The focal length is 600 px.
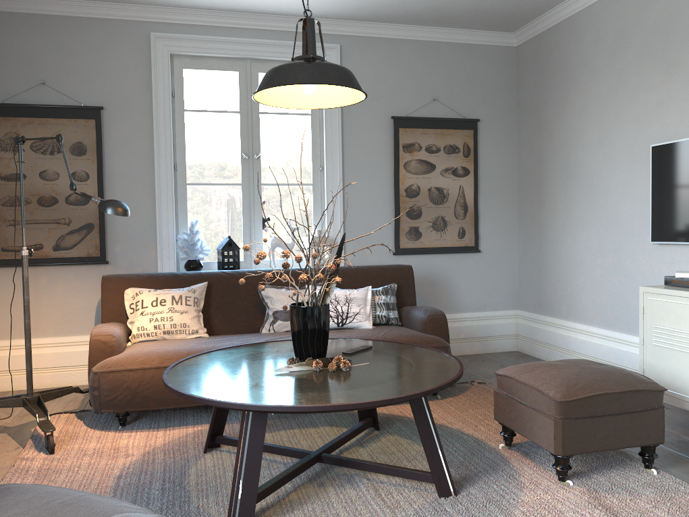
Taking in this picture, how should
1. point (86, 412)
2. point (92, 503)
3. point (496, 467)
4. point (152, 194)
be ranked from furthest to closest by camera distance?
point (152, 194) > point (86, 412) > point (496, 467) > point (92, 503)

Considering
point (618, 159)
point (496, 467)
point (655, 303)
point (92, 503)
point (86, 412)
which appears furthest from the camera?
point (618, 159)

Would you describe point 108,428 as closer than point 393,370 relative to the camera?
No

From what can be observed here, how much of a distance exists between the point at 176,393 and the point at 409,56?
365 cm

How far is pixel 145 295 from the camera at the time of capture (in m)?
3.75

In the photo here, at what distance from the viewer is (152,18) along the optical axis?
4387 millimetres

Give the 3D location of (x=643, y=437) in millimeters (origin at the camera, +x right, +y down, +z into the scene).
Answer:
(1253, 748, 2513)

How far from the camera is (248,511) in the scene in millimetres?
2146

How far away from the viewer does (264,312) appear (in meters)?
4.05

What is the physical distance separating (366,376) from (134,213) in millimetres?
2713

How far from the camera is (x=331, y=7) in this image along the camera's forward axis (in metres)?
4.44

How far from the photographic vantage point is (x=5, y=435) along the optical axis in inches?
129

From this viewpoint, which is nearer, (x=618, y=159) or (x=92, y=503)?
(x=92, y=503)

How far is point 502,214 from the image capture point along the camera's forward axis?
5214 mm

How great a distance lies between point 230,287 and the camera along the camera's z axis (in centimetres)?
402

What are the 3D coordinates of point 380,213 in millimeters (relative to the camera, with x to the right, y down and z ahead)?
(300, -370, 4926)

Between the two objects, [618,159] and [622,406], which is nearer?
[622,406]

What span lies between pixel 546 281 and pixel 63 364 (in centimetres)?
375

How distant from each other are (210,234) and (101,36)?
162 cm

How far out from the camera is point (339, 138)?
15.6 ft

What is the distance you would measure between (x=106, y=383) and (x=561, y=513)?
2299 millimetres

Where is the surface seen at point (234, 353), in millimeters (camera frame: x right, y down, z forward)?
(-542, 467, 2952)

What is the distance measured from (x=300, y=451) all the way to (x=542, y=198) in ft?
10.3
